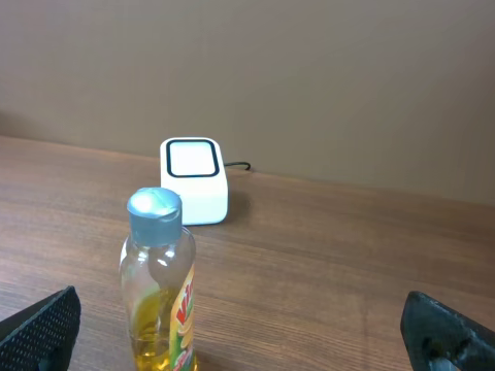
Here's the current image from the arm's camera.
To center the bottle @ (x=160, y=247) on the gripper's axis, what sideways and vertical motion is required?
You'd move 4.7 cm left and 4.3 cm down.
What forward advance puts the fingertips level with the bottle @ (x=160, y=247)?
8.9 cm more.
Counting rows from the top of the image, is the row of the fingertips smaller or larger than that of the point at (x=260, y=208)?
The row number is larger for the fingertips.
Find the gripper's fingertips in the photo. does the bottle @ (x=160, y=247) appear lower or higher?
In the photo, the bottle @ (x=160, y=247) appears higher than the gripper's fingertips.
